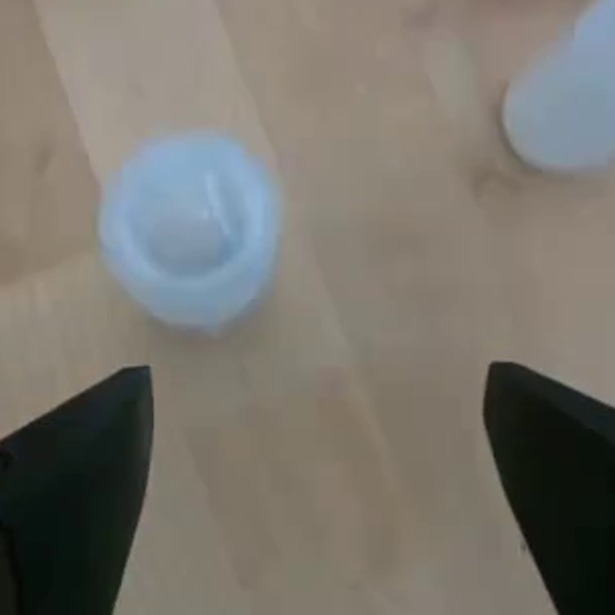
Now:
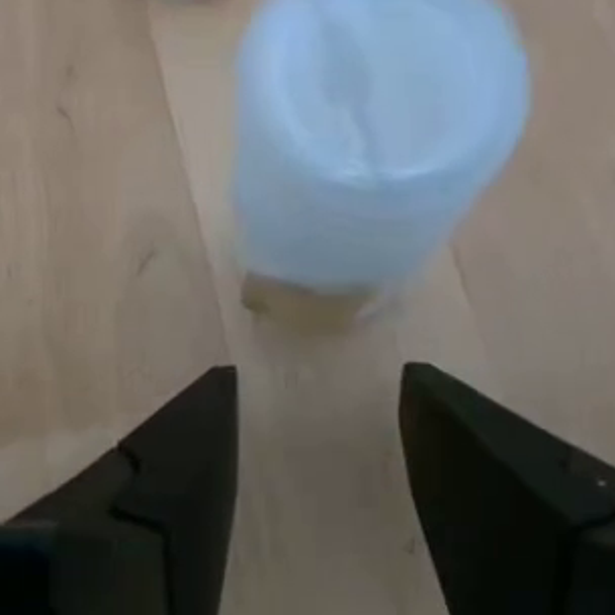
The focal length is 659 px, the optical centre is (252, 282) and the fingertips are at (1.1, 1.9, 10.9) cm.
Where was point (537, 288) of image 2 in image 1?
[328, 158]
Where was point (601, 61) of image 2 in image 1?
out of view
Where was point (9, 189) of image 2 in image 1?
out of view
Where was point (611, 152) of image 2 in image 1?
[379, 54]
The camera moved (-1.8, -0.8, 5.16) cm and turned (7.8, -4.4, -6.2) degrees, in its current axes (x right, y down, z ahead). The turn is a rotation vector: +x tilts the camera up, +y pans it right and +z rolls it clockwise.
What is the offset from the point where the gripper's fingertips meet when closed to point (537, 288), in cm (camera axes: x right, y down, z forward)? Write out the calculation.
Match in image 1: (328, 158)
Lens distortion: small
Without the rotation = (328, 158) rotated by (-7.8, 4.4, 6.2) degrees = (386, 260)
Disparity in x = 386 - 537 = -151 px
Pixels from centre = 386 - 252 = 134 px
Depth = (focal length * move right - pixels from centre * move ahead) / disparity = (659 * (-1.8) - 134 * 5.16) / (-151) = (-1186.2 - 691.44) / (-151) = -1877.64 / (-151) = 12.4 cm
Right of the camera = (x - centre x) * depth / focal length = (537 - 252) * 12.4 / 659 = 5.4 cm
Down from the camera = (y - centre y) * depth / focal length = (288 - 282) * 12.4 / 659 = 0.1 cm
Offset = (right, down, depth) - fingertips = (5.4, 0.1, 12.4) - (1.1, 1.9, 10.9) = (4.3, -1.8, 1.5) cm
Is that point where the fingertips would close? no
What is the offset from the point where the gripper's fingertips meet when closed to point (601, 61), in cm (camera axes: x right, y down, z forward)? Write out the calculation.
Match in image 1: out of view, so can't triangulate
Estimated depth ≈ 13.6 cm
Right of the camera = (x - centre x) * depth / focal length = (601 - 252) * 13.6 / 659 = 7.2 cm
Down from the camera = (y - centre y) * depth / focal length = (61 - 282) * 13.6 / 659 = -4.6 cm
Offset = (right, down, depth) - fingertips = (7.2, -4.6, 13.6) - (1.1, 1.9, 10.9) = (6.1, -6.5, 2.7) cm
Is that point where the fingertips would close? no
